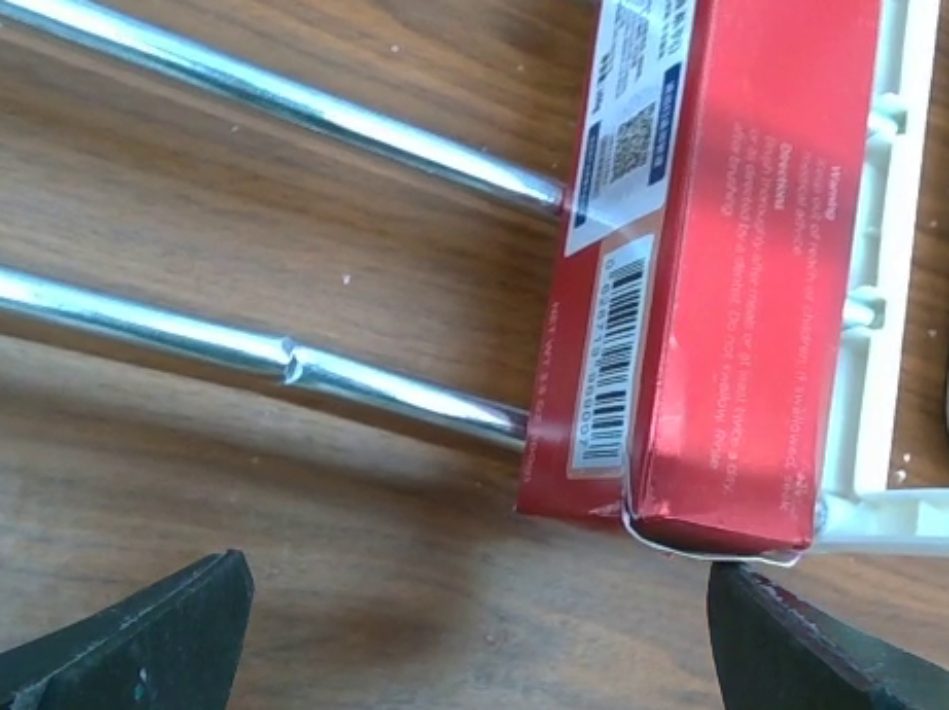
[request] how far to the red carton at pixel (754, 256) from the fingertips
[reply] 77 mm
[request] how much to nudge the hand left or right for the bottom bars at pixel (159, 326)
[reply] left 64 mm
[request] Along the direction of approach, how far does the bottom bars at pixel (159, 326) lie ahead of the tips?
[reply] 45 mm
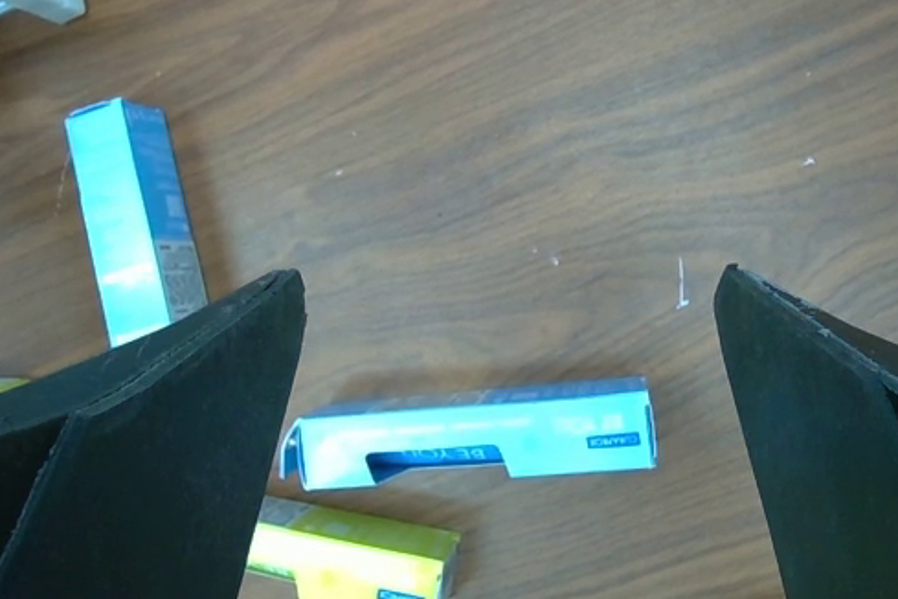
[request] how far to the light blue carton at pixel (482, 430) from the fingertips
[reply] 186 mm
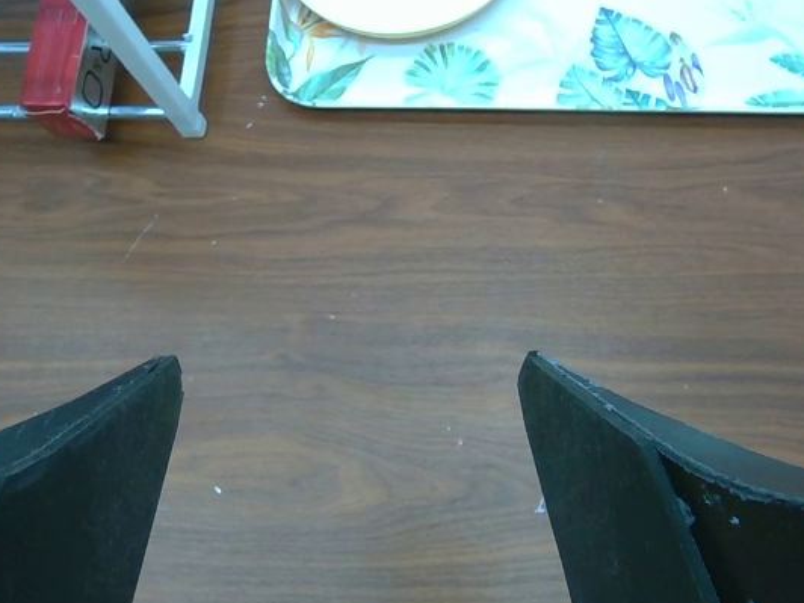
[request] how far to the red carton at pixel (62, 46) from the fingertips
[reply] 375 mm
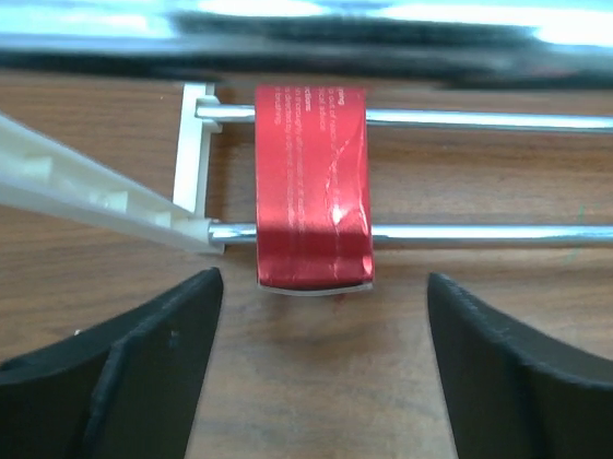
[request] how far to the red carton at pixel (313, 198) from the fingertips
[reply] 30 mm
